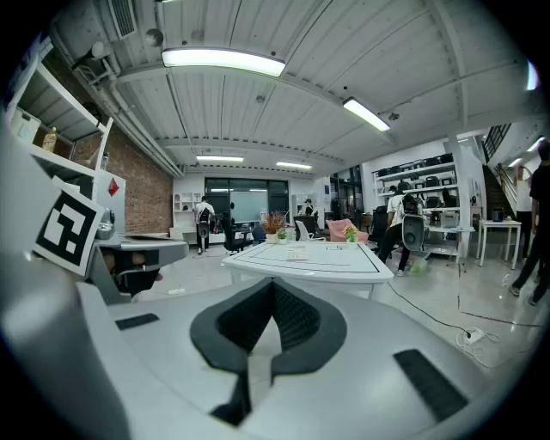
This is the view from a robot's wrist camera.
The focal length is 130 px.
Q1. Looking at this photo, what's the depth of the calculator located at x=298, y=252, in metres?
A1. 0.764

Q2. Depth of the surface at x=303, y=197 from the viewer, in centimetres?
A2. 492.3

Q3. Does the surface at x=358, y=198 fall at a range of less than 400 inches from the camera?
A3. yes

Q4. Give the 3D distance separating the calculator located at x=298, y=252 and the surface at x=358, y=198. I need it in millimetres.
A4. 6037

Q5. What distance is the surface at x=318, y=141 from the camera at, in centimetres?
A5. 295.1

